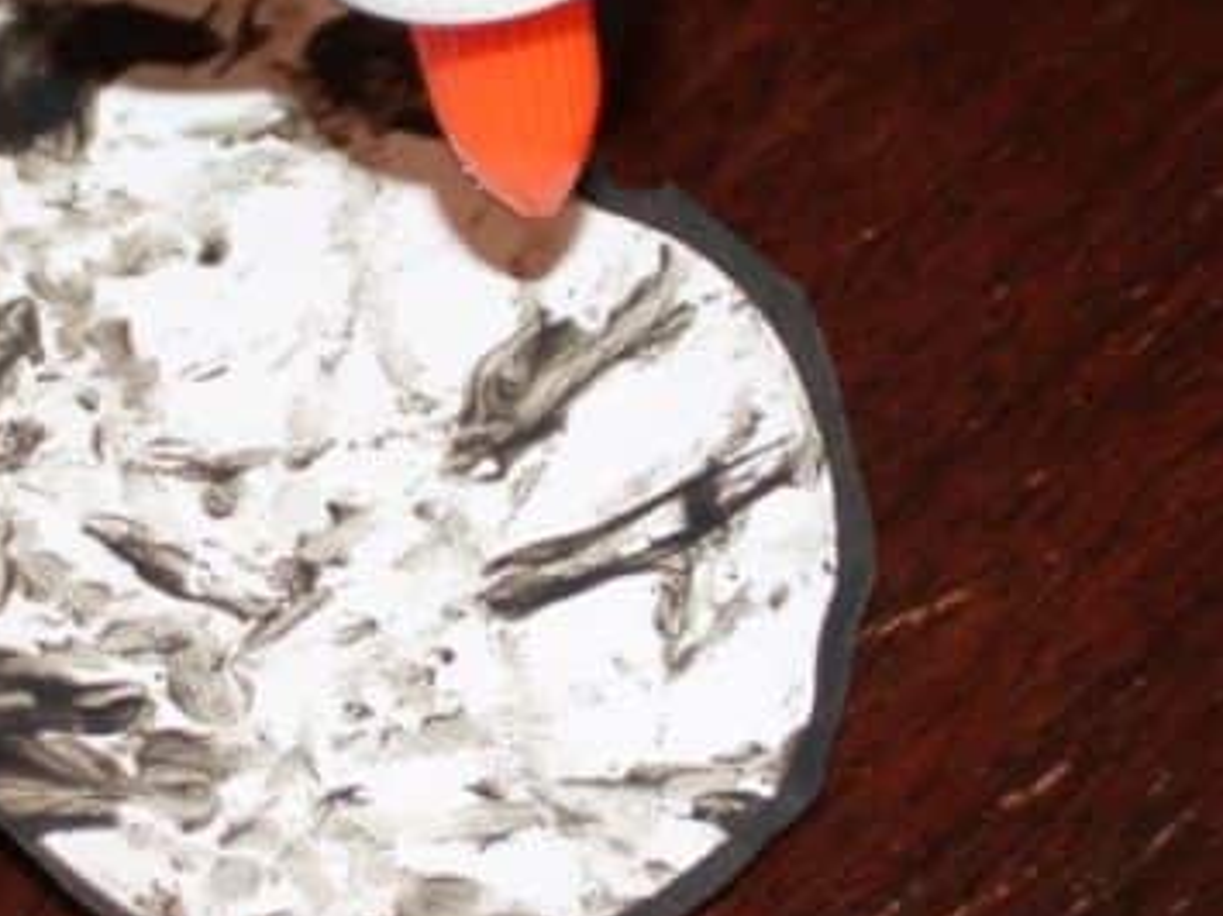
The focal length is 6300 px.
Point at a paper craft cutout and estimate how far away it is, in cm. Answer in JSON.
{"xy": [98, 325], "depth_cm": 47.5}
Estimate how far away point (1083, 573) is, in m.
0.447
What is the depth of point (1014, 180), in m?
0.471
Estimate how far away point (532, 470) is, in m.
0.462
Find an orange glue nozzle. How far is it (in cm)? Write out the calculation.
Pixel: (521, 98)
Edges: (501, 25), (546, 218)
Apparent size = √((546 - 501)² + (218 - 25)²) = 198 px
Physical size ≈ 1.3 cm
Depth = focal length · physical size / apparent size = 6300 · 1.3 / 198 = 41.4 cm
